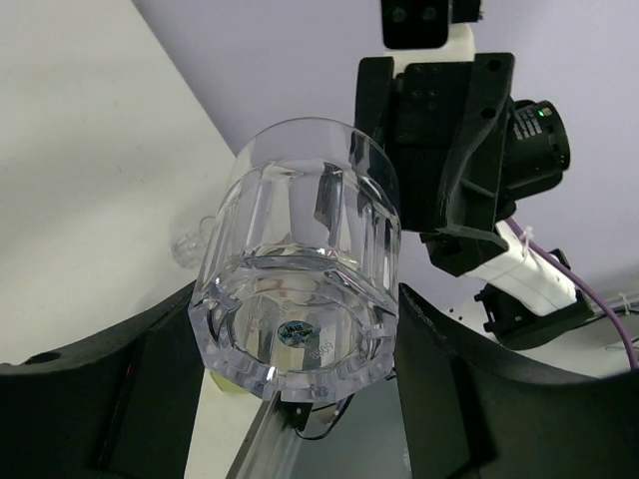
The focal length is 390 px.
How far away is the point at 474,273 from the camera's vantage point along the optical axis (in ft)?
1.315

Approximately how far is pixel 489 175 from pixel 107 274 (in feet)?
1.446

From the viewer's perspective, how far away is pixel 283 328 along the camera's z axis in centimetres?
11.8

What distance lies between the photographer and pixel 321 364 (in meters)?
0.124

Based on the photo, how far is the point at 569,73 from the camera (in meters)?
0.652

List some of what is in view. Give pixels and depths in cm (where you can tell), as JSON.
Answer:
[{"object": "small round blue sticker", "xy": [297, 330], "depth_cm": 11.9}, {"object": "clear faceted glass tumbler", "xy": [300, 269]}]

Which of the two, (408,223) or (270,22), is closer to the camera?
(408,223)

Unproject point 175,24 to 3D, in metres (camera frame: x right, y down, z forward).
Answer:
(-0.287, -0.437, 0.777)

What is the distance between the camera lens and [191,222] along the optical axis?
0.628 metres

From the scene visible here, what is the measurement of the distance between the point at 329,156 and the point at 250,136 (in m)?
0.743

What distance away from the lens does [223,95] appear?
81.6 cm

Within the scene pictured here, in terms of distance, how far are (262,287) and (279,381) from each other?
0.035m

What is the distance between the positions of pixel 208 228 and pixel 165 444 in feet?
1.910

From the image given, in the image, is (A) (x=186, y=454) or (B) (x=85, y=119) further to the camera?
(B) (x=85, y=119)

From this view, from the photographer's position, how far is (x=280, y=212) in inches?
4.71

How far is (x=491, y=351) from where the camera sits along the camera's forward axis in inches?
3.26

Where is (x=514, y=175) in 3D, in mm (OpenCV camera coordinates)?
(146, -50, 288)

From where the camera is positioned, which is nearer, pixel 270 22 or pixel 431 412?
pixel 431 412
